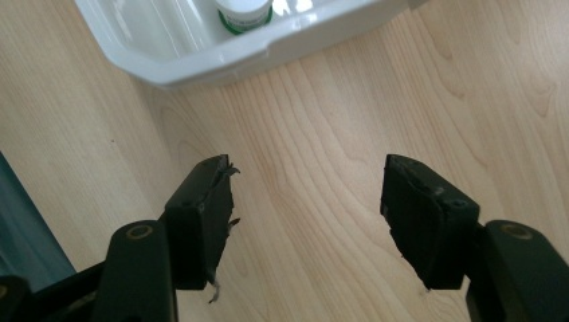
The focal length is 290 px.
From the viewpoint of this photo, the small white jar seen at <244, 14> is 16.2 centimetres away.
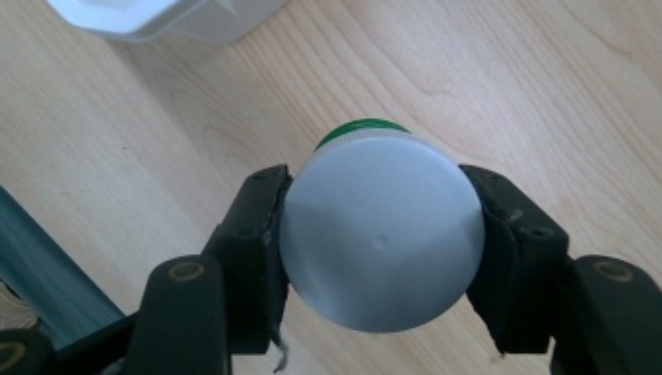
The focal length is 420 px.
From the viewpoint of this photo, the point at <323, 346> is 28.3 centimetres away.
